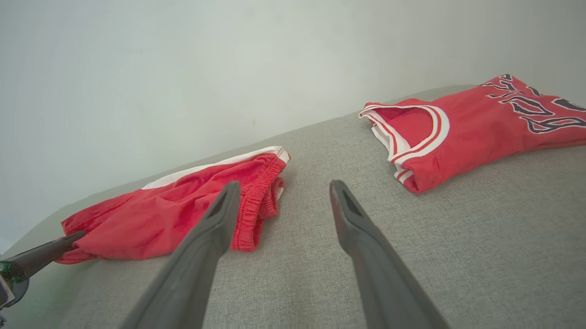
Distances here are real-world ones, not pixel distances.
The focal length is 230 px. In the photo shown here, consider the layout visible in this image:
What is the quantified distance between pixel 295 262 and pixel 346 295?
0.051 meters

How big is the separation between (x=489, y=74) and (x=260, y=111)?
0.593 meters

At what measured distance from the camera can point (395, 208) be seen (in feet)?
0.699

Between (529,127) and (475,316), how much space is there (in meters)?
0.201

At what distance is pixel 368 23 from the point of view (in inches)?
19.72

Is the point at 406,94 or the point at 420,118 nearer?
the point at 420,118

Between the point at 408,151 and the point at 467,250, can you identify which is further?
the point at 408,151

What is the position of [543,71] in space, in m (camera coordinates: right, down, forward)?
(0.643, -0.287, 0.544)

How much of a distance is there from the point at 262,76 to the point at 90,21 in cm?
41.1

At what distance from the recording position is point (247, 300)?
184mm

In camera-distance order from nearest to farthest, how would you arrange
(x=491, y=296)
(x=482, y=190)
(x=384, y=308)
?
(x=384, y=308) < (x=491, y=296) < (x=482, y=190)

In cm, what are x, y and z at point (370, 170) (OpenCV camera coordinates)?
(9.0, -1.4, 26.4)

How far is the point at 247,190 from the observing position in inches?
9.21

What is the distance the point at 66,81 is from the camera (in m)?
0.554

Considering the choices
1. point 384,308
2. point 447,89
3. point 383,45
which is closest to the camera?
point 384,308

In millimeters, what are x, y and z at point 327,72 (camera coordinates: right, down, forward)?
(81, -271, 552)

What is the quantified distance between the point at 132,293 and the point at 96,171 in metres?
0.670

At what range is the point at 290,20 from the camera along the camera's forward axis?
0.498 m

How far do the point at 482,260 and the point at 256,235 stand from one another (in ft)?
0.614

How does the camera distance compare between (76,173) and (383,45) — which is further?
(76,173)

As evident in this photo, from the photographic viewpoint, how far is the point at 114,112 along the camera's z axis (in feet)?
1.956

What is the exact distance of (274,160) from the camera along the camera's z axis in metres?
0.261

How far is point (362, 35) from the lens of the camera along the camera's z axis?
1.685 ft
